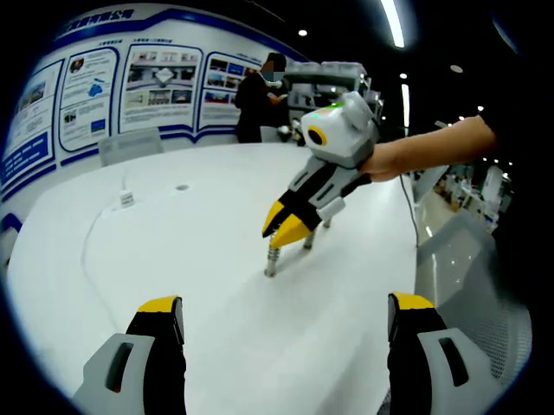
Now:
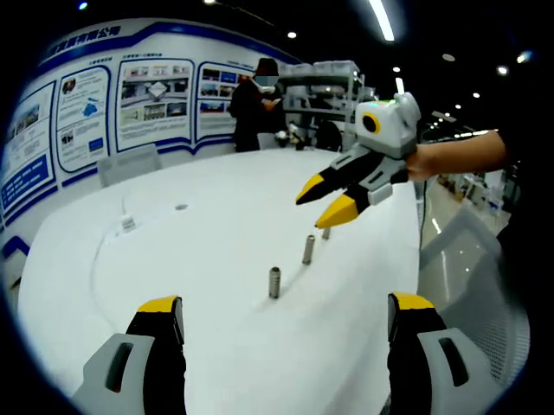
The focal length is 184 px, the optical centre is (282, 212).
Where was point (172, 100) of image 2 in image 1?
[178, 87]
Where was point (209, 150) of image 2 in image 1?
[210, 139]
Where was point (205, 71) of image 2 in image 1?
[213, 61]
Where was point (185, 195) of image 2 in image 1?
[186, 178]
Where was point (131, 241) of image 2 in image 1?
[128, 217]
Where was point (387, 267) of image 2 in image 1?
[385, 259]
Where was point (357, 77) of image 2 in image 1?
[363, 80]
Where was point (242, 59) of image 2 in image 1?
[251, 52]
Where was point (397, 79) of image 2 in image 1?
[403, 86]
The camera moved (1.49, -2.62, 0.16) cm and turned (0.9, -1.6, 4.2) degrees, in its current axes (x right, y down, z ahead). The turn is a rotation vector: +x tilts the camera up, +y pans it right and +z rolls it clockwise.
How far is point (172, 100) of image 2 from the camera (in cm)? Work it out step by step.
Match in image 1: (178, 87)
Lens distortion: too large to triangulate
Depth ~ 152.7 cm
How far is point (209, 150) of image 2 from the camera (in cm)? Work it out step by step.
Match in image 1: (210, 139)
Lens distortion: too large to triangulate
Depth ~ 222.9 cm
